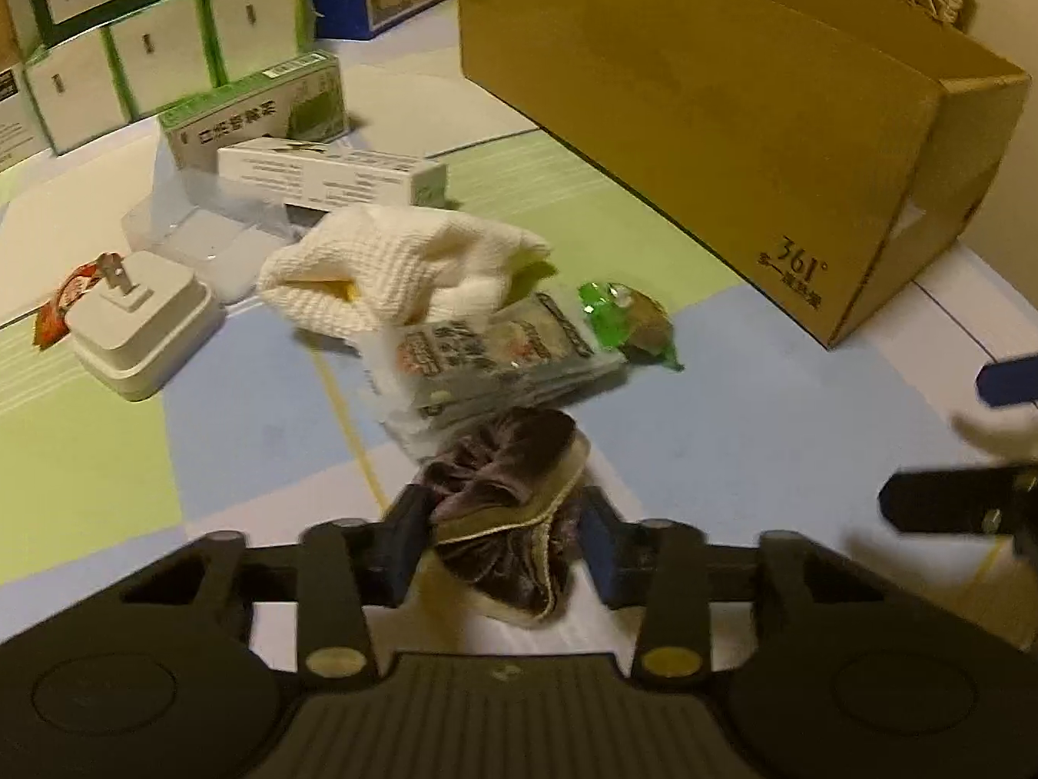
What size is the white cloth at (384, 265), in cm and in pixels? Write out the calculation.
Actual span: about 12.1 cm
Endpoints: (257, 287), (541, 238)
Span in the image = sqrt((541 - 257)^2 + (287 - 238)^2) = 288 px
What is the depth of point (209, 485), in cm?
18.9
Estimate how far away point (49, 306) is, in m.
0.249
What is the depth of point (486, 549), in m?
0.140
